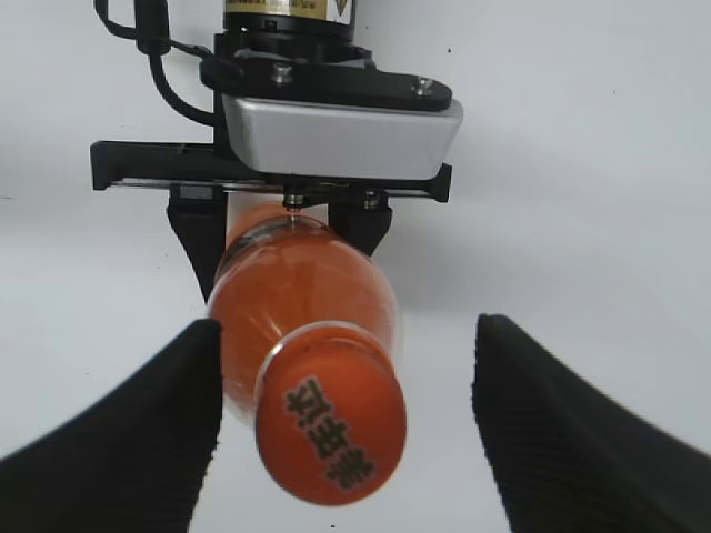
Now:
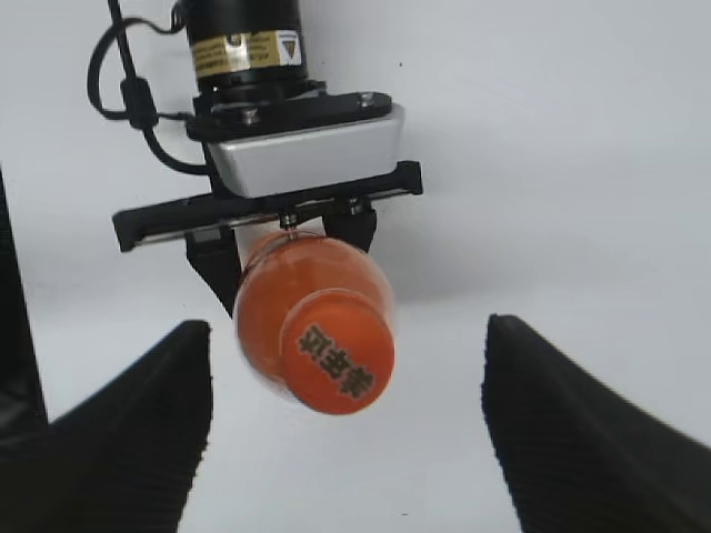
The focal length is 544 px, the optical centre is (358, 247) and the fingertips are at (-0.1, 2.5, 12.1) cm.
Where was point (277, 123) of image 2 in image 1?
[311, 91]
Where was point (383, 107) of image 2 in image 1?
[441, 100]
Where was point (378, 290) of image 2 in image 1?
[387, 317]
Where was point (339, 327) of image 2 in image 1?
[343, 389]
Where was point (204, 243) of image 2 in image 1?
[191, 201]
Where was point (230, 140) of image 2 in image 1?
[251, 97]
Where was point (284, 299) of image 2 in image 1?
[274, 307]
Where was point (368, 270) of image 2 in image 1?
[377, 287]
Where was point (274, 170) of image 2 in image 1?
[295, 147]
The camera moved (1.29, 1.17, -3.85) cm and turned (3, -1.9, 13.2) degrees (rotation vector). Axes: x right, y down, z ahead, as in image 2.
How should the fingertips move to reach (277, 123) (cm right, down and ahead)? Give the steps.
Same point in image 1: (311, 91)
Lens distortion: small
Without the rotation = (311, 91) rotated by (-3, 1.9, -13.2) degrees = (299, 134)
Disparity in x = 299 - 277 = 22 px
Pixels from centre = 299 - 358 = -59 px
Depth = (focal length * move right - pixels from centre * move ahead) / disparity = (544 * 1.29 - (-59) * (-3.85)) / 22 = (701.76 - 227.15) / 22 = 474.61 / 22 = 21.6 cm
Right of the camera = (x - centre x) * depth / focal length = (277 - 358) * 21.6 / 544 = -3.2 cm
Down from the camera = (y - centre y) * depth / focal length = (123 - 247) * 21.6 / 544 = -4.9 cm
From the fingertips = (right, down, depth) - fingertips = (-3.2, -4.9, 21.6) - (-0.1, 2.5, 12.1) = (-3.1, -7.4, 9.5) cm
Between the fingers? no
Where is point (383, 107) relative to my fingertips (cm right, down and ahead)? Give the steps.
Same point in image 1: (441, 100)
Lens distortion: small
Without the rotation = (441, 100) rotated by (-3, 1.9, -13.2) degrees = (426, 112)
Disparity in x = 426 - 383 = 43 px
Pixels from centre = 426 - 358 = 68 px
Depth = (focal length * move right - pixels from centre * move ahead) / disparity = (544 * 1.29 - 68 * (-3.85)) / 43 = (701.76 - (-261.8)) / 43 = 963.56 / 43 = 22.4 cm
Right of the camera = (x - centre x) * depth / focal length = (383 - 358) * 22.4 / 544 = 1.0 cm
Down from the camera = (y - centre y) * depth / focal length = (107 - 247) * 22.4 / 544 = -5.8 cm
From the fingertips = (right, down, depth) - fingertips = (1.0, -5.8, 22.4) - (-0.1, 2.5, 12.1) = (1.1, -8.3, 10.3) cm
Between the fingers? no
